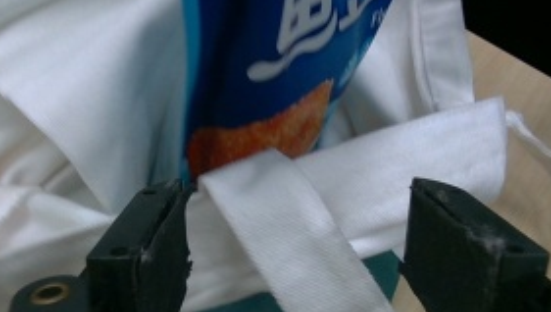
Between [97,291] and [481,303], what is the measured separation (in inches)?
2.55

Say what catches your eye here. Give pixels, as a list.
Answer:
- snack bag (281,40)
- white strap (310,267)

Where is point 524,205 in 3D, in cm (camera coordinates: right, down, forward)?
(18.5, 3.7, 31.8)

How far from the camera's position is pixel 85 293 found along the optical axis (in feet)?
0.209

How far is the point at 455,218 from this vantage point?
0.083 m

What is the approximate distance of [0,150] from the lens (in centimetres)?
26.2

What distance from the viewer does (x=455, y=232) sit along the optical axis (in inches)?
3.18

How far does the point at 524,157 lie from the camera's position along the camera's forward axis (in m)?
0.356

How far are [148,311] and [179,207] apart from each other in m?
0.025

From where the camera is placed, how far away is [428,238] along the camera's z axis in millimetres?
91

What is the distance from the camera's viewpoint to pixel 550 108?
0.413 m

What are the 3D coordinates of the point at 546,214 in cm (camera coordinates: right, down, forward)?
(19.9, 4.4, 31.5)

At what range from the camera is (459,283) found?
0.079 meters
